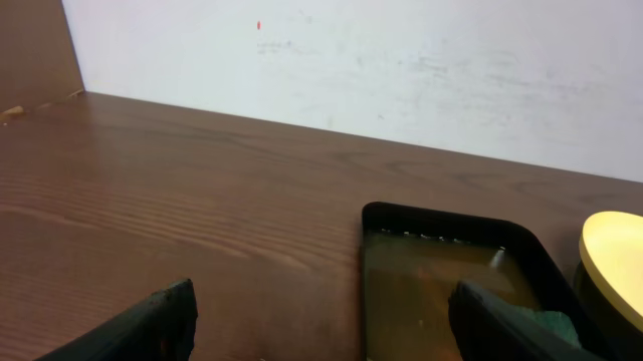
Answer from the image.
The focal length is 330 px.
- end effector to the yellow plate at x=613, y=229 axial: 23.6 cm
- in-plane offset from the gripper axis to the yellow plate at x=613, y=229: Right: 32.9 cm and down: 13.9 cm
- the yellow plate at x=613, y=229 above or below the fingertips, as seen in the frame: Above
